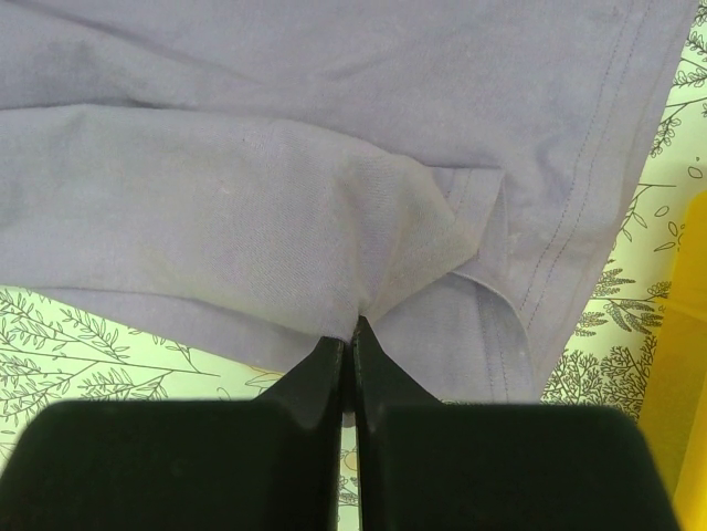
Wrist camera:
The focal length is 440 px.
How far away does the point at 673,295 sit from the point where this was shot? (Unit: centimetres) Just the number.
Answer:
18.6
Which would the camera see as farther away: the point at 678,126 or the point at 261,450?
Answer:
point at 678,126
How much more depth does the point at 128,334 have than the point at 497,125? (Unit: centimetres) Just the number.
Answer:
3.0
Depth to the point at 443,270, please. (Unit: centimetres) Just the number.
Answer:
19.2
